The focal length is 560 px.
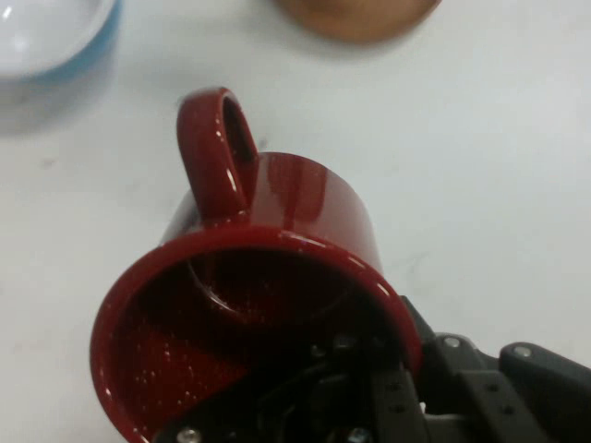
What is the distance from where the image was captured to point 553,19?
0.413 meters

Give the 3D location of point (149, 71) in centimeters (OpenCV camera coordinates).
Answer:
(-11.1, -11.4, 42.6)

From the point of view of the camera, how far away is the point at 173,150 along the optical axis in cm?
42.0

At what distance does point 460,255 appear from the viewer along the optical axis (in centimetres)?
40.0

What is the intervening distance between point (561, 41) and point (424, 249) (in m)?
0.183

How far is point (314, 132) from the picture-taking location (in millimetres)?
415

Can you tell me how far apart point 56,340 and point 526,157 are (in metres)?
0.367

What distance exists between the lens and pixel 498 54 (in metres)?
0.412

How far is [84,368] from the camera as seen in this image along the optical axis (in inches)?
16.25

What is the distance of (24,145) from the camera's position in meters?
0.427

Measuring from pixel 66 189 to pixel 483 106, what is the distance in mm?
315

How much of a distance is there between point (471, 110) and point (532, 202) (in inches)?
3.12

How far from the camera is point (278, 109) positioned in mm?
418

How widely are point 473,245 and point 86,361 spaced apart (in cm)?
29.3

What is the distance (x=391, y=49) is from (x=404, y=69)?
0.70 inches

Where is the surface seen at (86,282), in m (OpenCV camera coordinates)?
(-0.155, 0.046, 0.416)

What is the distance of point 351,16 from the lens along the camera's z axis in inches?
16.10

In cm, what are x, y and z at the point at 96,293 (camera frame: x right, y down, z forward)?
(-14.7, 5.4, 41.5)
